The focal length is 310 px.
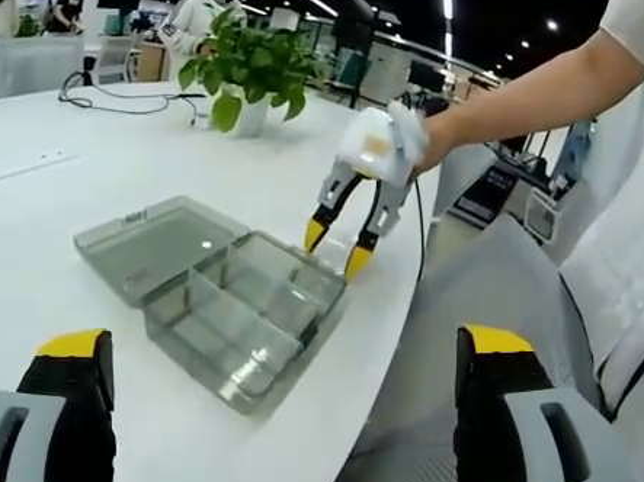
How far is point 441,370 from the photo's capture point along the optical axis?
0.266m

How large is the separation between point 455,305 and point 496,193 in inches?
116.56

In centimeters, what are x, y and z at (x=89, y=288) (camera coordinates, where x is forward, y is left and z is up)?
(22.9, 21.8, -5.4)

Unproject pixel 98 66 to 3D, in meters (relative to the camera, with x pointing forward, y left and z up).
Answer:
(1.866, 1.993, 1.530)

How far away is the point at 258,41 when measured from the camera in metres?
0.587

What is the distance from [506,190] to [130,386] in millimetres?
3222

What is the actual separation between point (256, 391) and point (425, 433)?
5.82 inches

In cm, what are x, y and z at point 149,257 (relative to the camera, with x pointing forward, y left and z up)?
(26.3, 16.5, -2.1)

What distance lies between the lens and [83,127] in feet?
1.601

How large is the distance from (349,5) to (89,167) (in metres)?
1.989

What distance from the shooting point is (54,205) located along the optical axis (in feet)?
0.935

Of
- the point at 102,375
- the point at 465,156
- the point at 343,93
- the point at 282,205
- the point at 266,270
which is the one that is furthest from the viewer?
the point at 343,93

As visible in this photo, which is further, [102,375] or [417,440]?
[417,440]

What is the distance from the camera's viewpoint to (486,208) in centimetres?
290.5

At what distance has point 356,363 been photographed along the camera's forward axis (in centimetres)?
28.0

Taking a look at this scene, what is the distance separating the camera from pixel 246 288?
31.4cm

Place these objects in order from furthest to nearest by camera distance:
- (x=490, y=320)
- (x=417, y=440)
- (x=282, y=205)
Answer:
(x=282, y=205), (x=490, y=320), (x=417, y=440)

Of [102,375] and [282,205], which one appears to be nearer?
[102,375]

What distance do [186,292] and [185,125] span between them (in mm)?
575

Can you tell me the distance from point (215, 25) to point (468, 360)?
2.680 ft

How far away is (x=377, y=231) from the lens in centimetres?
33.7

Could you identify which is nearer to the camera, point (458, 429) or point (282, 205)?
point (458, 429)

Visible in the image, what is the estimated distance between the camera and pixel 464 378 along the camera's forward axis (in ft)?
0.288
